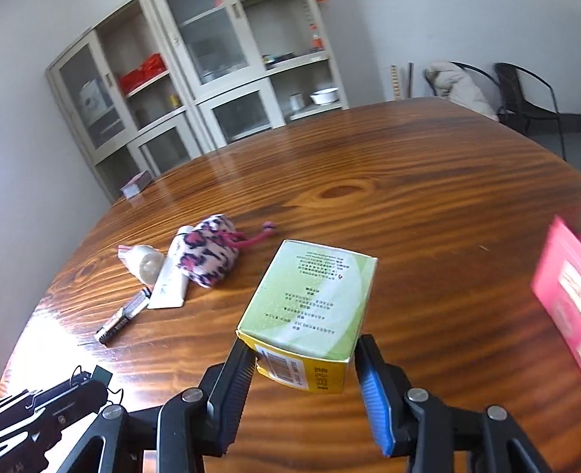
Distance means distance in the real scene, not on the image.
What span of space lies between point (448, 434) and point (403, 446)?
0.042 ft

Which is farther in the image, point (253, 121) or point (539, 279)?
point (253, 121)

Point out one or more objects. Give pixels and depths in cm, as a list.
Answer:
- table (446, 214): 23.0 cm

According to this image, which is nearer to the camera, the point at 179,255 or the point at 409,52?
the point at 179,255

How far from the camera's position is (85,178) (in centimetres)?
147.9

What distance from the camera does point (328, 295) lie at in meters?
0.104

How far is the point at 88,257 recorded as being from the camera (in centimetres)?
47.0

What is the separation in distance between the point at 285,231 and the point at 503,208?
0.729ft

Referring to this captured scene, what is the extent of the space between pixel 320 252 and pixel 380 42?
80.30 inches

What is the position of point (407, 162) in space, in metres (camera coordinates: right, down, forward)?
(0.149, -0.100, 0.333)

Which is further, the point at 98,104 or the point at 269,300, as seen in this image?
the point at 98,104

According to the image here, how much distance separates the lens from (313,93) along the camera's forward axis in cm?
160.1

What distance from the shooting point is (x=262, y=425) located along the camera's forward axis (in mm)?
133

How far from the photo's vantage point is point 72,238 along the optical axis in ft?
4.301

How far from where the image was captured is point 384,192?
28.9 cm

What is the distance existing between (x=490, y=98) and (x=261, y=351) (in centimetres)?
249.7

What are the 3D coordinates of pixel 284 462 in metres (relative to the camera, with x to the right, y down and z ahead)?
(-0.005, 0.117, 0.112)

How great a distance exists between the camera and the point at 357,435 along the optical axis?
0.373 feet
